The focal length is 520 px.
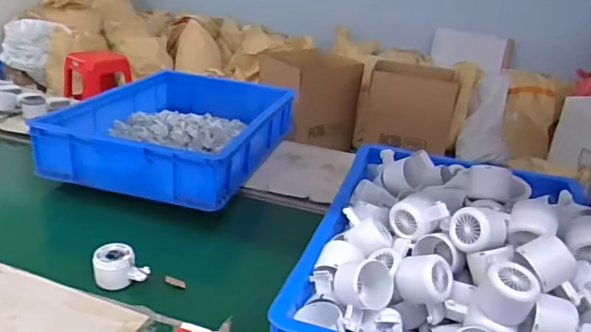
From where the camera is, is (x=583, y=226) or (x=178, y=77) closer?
(x=583, y=226)

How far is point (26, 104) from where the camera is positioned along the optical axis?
1.427 meters

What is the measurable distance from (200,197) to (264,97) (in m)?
0.574

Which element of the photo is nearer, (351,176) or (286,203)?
(351,176)

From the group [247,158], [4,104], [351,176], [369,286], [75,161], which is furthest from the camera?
[4,104]

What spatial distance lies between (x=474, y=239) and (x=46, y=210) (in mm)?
891

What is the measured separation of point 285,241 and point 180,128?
37.5 centimetres

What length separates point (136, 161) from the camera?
991 mm

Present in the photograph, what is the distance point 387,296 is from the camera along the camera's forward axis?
62.2cm

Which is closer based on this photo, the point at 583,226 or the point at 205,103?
the point at 583,226

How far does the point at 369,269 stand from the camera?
656mm

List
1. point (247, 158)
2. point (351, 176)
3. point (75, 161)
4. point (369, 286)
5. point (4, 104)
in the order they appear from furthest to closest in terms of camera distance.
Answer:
point (4, 104)
point (247, 158)
point (75, 161)
point (351, 176)
point (369, 286)

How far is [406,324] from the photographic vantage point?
707mm

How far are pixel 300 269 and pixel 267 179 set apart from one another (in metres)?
0.553

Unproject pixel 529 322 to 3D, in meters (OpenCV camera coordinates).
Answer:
(0.260, 0.175, 0.574)

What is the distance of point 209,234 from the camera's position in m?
1.142

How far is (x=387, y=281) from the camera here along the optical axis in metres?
0.629

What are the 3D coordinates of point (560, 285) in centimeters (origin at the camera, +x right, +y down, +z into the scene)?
(30.8, 13.9, 59.9)

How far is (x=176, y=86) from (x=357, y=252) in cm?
105.6

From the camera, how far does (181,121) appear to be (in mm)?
1254

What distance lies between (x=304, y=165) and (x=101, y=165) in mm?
476

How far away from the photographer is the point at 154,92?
153.7 centimetres

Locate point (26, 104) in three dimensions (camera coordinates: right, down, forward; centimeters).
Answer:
(-74.4, -17.1, 142.7)
